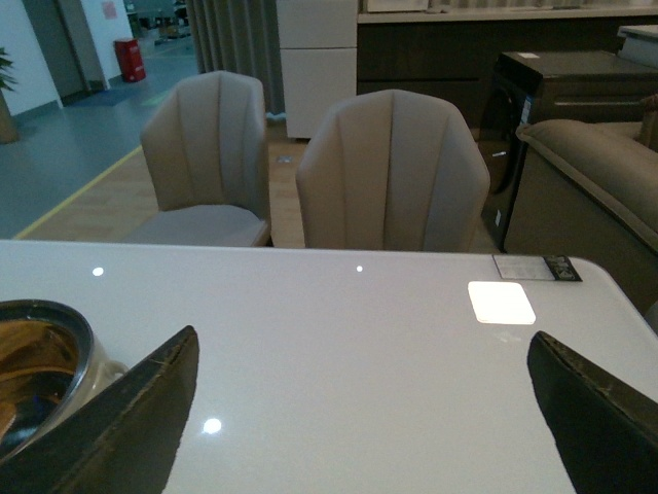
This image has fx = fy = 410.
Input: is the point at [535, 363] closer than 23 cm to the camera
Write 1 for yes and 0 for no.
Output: 1
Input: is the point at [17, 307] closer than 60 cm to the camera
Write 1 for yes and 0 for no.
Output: 1
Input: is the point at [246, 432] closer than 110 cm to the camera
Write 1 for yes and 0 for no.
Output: 1
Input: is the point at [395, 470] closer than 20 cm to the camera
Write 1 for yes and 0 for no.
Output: 0
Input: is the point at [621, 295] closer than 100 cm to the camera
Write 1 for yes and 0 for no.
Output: 1
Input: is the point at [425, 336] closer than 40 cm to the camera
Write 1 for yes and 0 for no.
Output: 0
